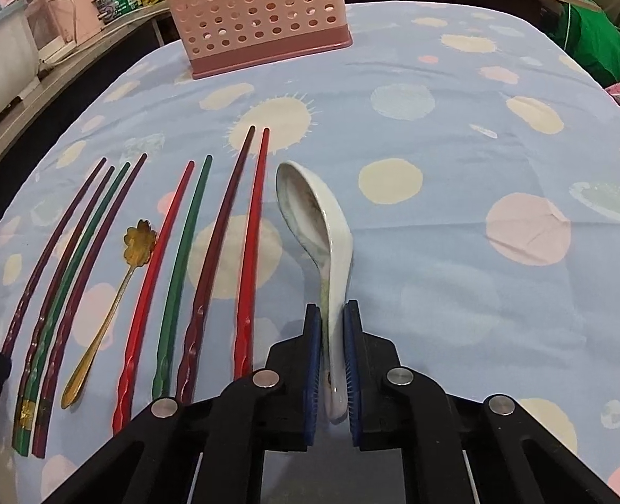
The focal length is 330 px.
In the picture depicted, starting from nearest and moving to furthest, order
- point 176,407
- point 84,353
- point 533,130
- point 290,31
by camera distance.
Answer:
point 176,407, point 84,353, point 533,130, point 290,31

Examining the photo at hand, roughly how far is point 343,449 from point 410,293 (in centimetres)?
7.0

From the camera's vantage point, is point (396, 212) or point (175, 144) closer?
point (396, 212)

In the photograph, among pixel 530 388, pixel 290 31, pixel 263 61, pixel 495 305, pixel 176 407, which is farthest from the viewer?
pixel 263 61

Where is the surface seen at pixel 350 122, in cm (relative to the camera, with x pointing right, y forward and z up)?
(2.7, 21.1, 8.8)

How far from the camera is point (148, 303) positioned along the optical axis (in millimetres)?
159

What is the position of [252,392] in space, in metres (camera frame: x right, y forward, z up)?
(-0.013, 0.070, -0.032)

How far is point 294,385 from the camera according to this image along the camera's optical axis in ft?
0.249

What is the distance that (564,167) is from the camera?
0.154 metres

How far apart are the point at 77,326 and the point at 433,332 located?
196mm

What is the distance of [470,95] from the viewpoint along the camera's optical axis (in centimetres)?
20.7

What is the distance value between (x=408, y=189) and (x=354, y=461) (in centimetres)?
13.3

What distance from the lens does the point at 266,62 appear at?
1.006 feet

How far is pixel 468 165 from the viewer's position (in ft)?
0.552

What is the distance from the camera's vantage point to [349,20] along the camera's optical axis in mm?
358

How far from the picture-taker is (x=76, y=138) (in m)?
0.319

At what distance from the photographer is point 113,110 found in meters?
0.337

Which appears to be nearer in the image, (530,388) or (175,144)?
(530,388)

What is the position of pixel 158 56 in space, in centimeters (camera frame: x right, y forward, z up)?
(-26.7, 44.7, 32.8)

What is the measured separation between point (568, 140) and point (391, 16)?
31.2 cm

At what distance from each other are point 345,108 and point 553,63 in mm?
250

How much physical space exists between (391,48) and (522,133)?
6.76 inches

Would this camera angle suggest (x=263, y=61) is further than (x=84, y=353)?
Yes
